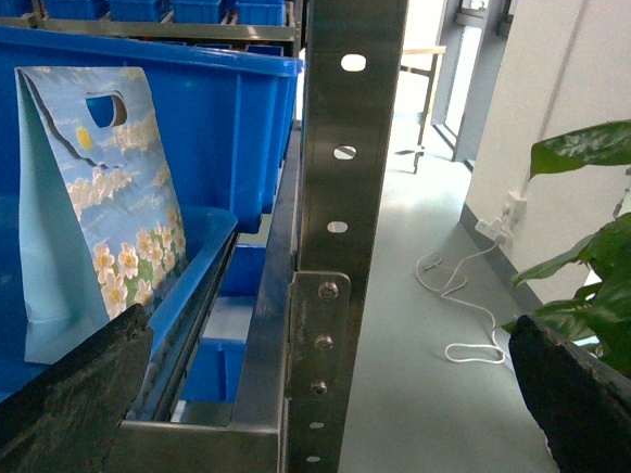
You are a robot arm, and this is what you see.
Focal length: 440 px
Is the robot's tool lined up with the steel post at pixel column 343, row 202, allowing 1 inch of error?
No.
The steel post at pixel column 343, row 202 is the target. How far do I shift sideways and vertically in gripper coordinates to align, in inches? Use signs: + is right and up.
(0.8, -2.0)
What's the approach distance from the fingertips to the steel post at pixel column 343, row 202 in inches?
6.2
